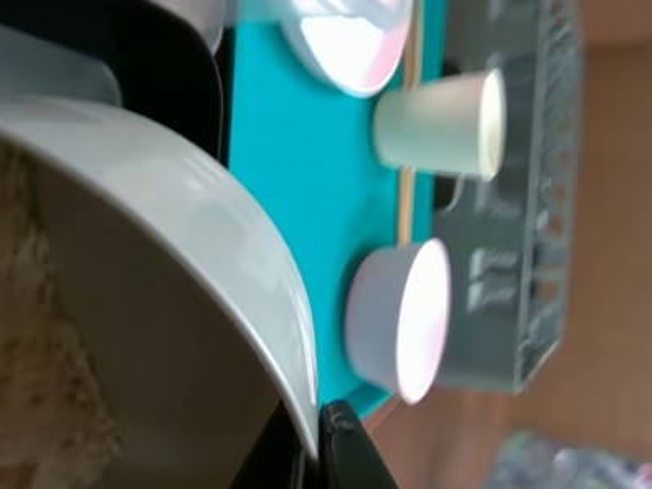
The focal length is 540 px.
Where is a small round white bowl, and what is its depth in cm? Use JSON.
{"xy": [396, 324], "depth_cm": 35.5}
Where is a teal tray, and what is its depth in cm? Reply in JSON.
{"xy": [304, 164], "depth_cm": 31.8}
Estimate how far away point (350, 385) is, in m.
0.395
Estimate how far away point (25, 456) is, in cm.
13.4
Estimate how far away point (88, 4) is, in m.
0.154
